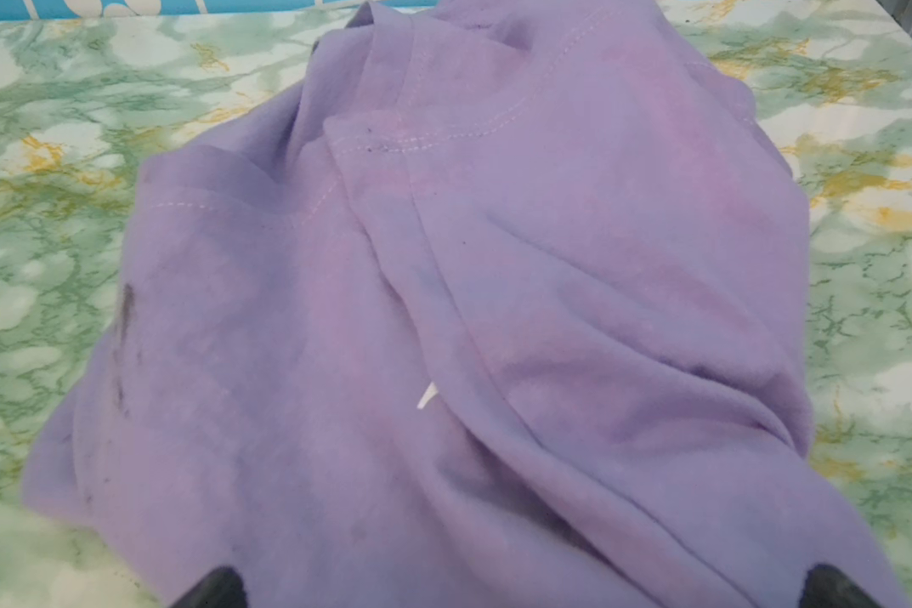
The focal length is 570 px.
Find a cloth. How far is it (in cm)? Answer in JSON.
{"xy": [455, 304], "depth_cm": 15.2}
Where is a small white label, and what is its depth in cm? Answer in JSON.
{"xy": [427, 396], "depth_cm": 14.4}
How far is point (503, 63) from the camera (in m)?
0.237
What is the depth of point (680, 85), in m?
0.191
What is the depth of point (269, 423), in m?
0.147
